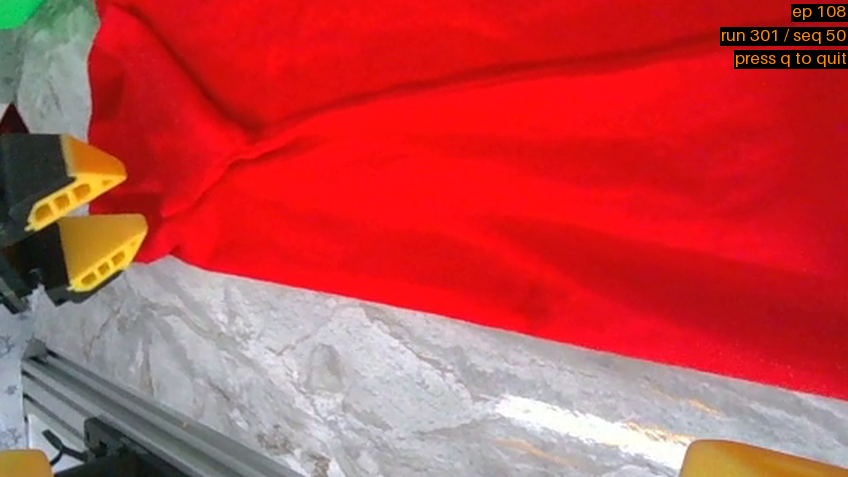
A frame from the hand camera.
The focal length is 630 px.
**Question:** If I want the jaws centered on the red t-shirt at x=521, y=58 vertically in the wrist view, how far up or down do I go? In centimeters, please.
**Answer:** 2.9cm up

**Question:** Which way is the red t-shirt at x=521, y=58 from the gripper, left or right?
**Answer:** right

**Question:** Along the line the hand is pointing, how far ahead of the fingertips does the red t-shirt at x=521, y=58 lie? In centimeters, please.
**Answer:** about 18.9cm

